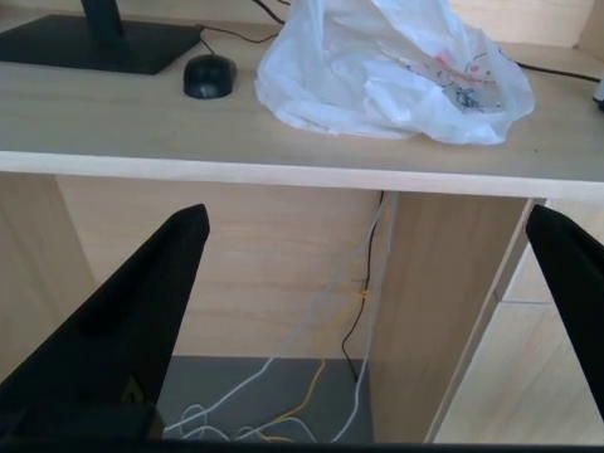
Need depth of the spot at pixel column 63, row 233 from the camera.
I'd estimate 94.3 centimetres.

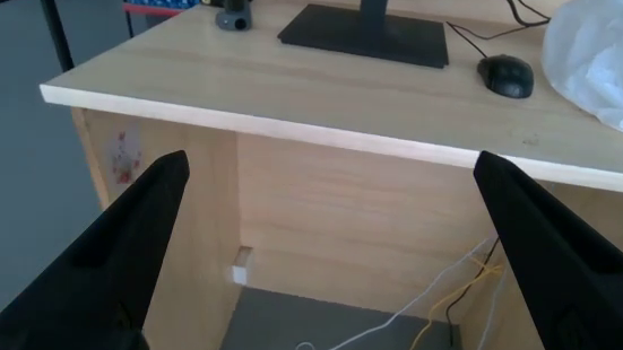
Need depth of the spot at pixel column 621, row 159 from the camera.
I'd estimate 32.8 centimetres.

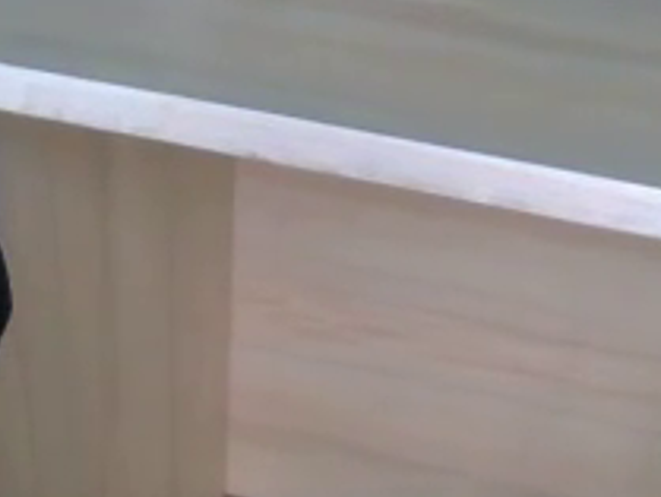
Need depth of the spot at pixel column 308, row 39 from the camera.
I'd estimate 40.4 centimetres.

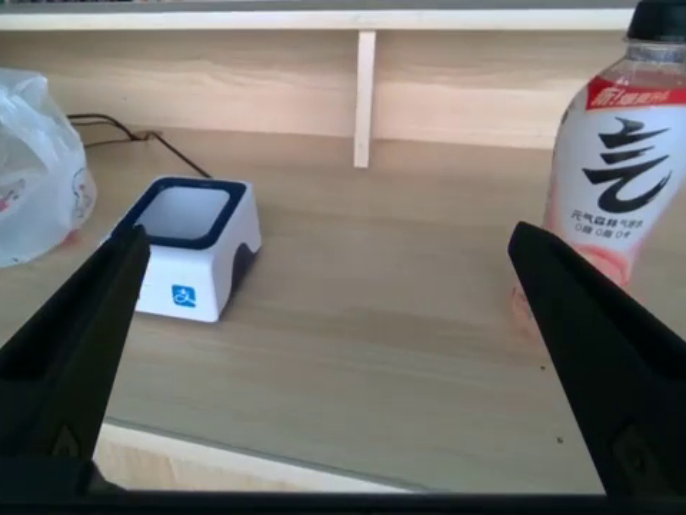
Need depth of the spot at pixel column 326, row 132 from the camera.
I'd estimate 65.7 centimetres.

